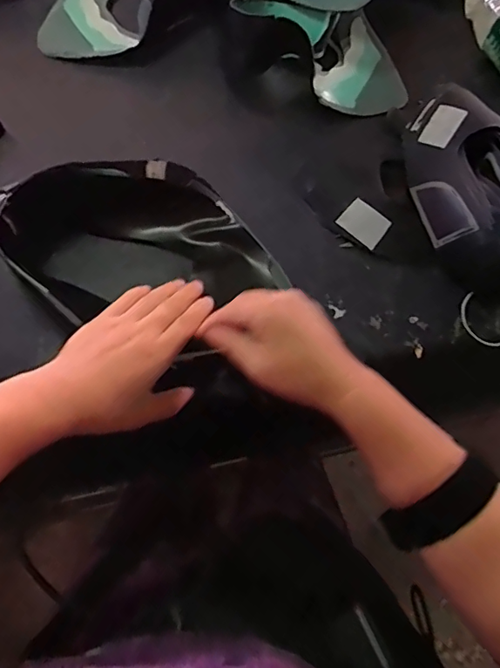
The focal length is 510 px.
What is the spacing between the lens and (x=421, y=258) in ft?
1.46

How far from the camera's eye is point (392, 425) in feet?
0.98

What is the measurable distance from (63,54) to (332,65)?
0.30 metres

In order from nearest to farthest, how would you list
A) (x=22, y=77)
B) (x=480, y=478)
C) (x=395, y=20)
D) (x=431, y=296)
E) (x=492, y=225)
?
(x=480, y=478) → (x=492, y=225) → (x=431, y=296) → (x=22, y=77) → (x=395, y=20)

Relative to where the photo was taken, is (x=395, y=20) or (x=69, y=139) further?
(x=395, y=20)

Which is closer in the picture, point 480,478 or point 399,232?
point 480,478

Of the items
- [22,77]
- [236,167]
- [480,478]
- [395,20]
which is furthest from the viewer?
[395,20]

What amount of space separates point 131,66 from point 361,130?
26.6 centimetres

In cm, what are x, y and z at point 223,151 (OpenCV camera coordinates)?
(-2.6, -18.4, 50.1)

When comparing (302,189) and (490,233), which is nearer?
(490,233)

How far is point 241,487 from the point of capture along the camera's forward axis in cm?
61.8

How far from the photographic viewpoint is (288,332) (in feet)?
1.05

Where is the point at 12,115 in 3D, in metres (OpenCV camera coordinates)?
(-0.245, -0.227, 0.527)

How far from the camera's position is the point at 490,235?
396 millimetres

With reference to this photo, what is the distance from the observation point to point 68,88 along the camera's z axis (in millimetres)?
538

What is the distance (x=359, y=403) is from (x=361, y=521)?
309 millimetres

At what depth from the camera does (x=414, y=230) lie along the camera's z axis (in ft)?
1.49

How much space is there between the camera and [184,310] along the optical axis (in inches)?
15.18

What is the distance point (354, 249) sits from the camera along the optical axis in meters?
0.46

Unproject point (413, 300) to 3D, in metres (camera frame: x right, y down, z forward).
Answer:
(0.142, -0.030, 0.435)

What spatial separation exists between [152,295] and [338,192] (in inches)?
8.08

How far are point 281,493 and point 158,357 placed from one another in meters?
0.31

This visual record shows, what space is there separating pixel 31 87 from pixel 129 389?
388 millimetres
